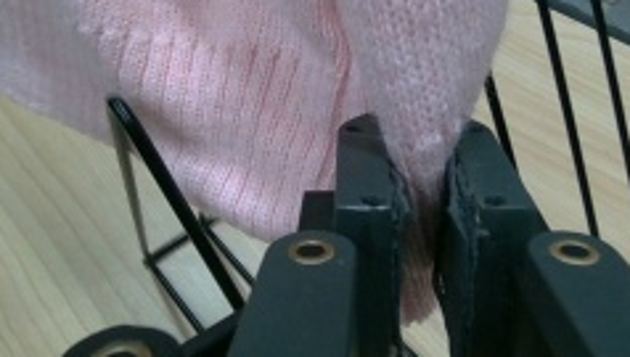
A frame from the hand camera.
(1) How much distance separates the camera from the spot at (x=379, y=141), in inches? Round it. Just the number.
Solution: 4
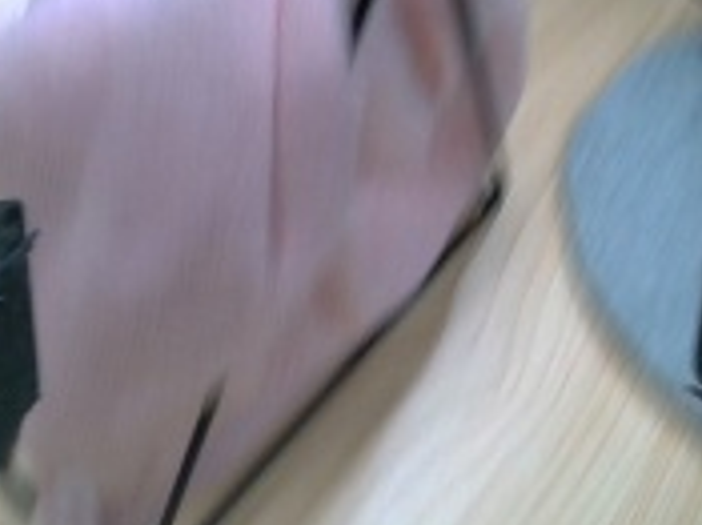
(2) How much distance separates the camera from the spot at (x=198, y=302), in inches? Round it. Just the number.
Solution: 6
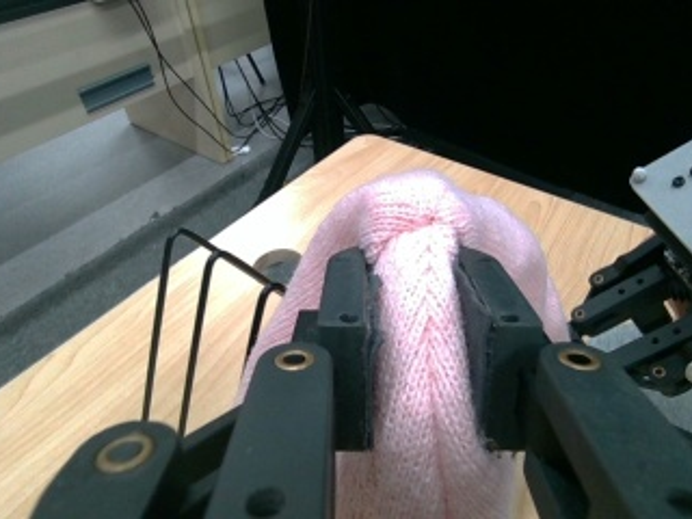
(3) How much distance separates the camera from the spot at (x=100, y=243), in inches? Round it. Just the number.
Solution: 54
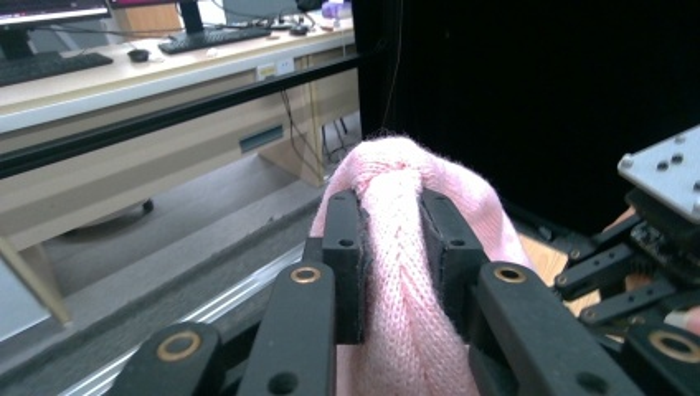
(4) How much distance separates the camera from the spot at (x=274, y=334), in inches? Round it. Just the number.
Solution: 2
